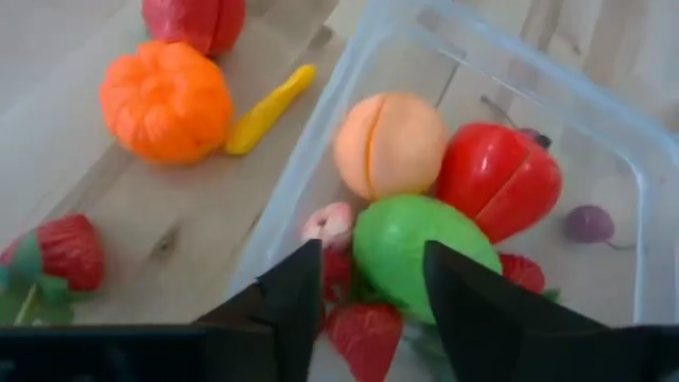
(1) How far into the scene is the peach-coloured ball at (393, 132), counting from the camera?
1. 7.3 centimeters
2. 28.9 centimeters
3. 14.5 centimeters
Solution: 3.
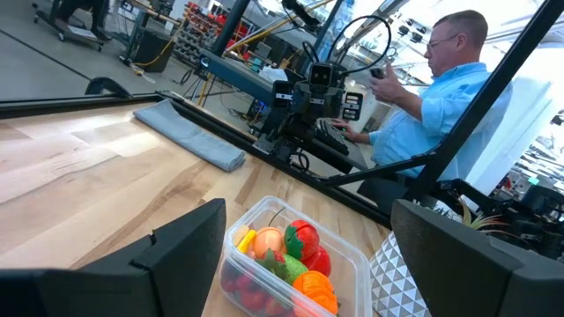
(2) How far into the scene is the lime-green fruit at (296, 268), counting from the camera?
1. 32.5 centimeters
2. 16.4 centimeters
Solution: 1.
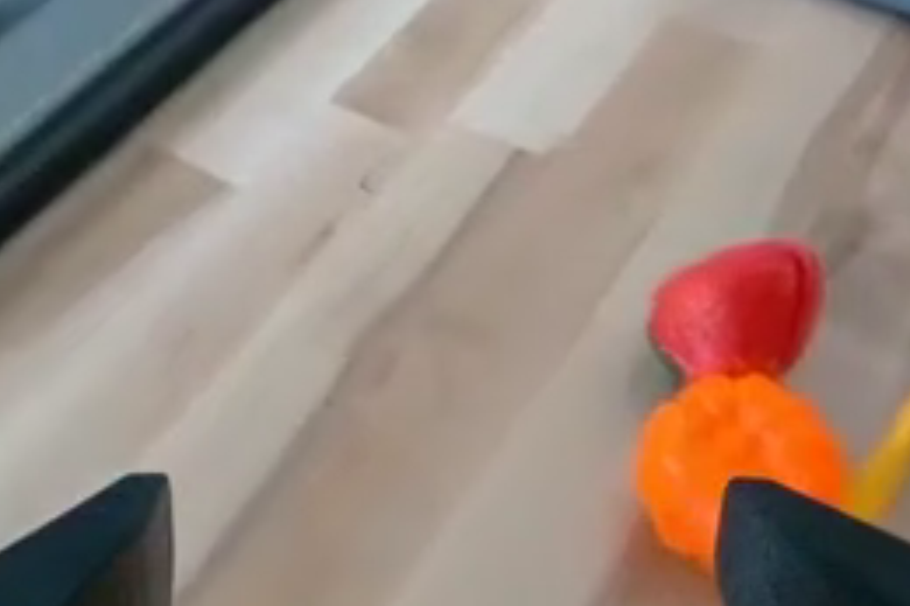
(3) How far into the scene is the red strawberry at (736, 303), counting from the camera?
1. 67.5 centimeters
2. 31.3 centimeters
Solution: 2.
